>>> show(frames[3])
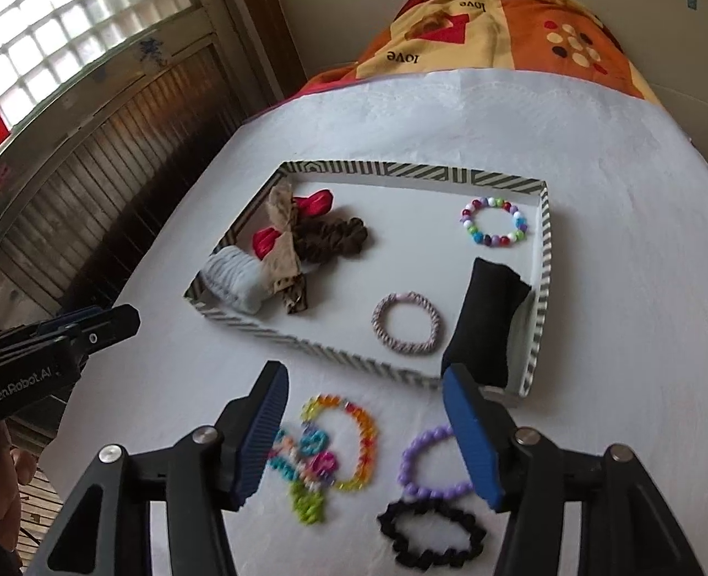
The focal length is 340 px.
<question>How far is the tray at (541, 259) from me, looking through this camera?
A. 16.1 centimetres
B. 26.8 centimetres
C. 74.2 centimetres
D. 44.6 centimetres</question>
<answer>B</answer>
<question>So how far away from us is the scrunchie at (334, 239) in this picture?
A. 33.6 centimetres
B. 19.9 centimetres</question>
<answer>A</answer>
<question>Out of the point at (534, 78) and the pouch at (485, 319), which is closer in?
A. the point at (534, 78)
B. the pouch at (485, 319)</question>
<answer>B</answer>
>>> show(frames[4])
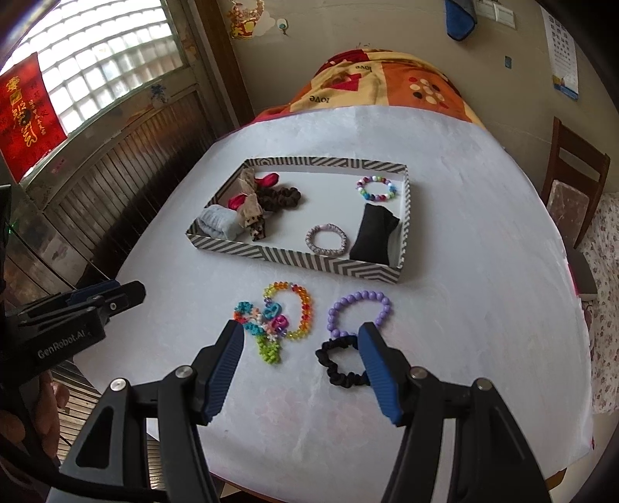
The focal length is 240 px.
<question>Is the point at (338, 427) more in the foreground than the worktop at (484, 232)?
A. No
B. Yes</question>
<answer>B</answer>
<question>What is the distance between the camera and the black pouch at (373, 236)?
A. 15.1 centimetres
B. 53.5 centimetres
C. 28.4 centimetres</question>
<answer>C</answer>
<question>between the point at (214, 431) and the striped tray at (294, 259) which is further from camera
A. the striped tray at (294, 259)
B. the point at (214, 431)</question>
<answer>A</answer>
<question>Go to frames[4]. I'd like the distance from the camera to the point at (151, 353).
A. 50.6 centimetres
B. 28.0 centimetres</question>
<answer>B</answer>
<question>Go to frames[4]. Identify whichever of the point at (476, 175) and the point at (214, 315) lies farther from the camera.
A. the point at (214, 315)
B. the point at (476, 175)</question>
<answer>B</answer>
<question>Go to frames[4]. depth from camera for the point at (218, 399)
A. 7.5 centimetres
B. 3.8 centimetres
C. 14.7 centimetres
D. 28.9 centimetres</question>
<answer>A</answer>
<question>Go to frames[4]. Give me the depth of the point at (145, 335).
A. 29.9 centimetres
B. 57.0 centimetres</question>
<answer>A</answer>
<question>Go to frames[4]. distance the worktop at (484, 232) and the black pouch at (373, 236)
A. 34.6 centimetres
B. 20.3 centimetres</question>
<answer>B</answer>
